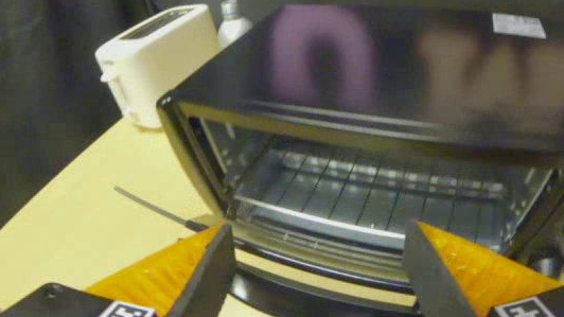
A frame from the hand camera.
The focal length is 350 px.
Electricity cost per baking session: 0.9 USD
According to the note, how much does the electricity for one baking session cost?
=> The electricity for one baking session costs 0.9 USD.
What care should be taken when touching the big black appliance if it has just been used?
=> Wear oven mitts; it may be hot.
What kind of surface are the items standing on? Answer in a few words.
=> A pale yellow tabletop.
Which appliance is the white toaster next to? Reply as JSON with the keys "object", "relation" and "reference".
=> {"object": "white toaster", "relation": "next to", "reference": "black toaster oven"}
please estimate depth for the toaster oven seen at (405, 144)
Report lengths in centimeters.
=> around 17.6 centimetres
